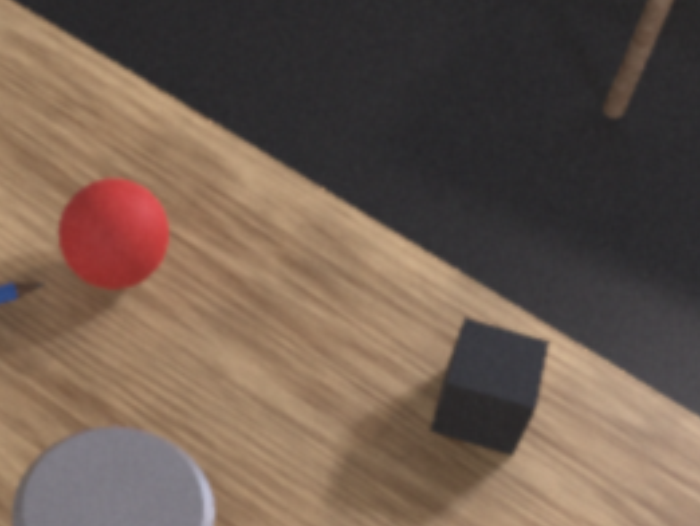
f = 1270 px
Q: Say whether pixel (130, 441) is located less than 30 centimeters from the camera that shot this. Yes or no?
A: No
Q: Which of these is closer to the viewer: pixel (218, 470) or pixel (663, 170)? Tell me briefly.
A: Pixel (218, 470).
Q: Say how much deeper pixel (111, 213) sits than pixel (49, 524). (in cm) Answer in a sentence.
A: Pixel (111, 213) is 17.6 centimeters farther back.
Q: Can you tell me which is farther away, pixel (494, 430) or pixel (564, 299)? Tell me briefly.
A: Farther: pixel (564, 299)
